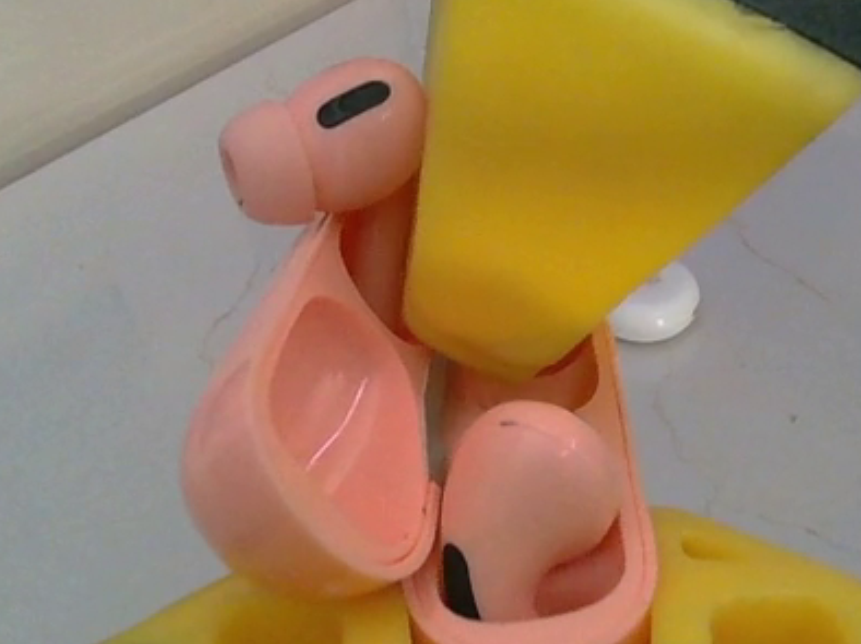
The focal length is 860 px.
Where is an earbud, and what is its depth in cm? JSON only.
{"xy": [529, 501], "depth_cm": 6.8}
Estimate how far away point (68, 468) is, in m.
0.341
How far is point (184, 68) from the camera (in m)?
0.674
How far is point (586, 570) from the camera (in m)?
0.072
